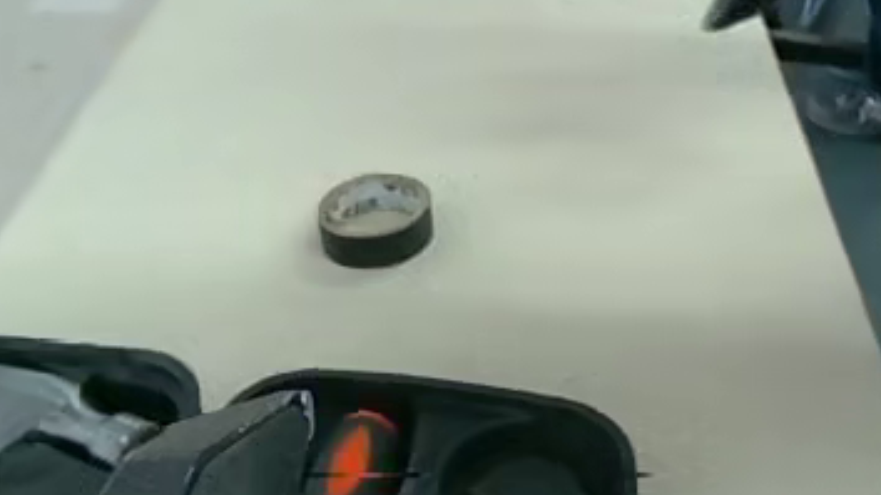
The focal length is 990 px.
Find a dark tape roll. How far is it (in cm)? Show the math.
Location: (377, 222)
Opposite edges: (319, 221), (431, 221)
Apparent size = 431 - 319 = 112 px
True size ≈ 4.9 cm
Depth = focal length × true size / apparent size = 990 × 4.9 / 112 = 43.3 cm
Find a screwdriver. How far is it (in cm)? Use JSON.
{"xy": [354, 478], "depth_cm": 30.5}
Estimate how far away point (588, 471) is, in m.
0.317
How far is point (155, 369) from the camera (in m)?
0.341
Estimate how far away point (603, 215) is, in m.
0.462
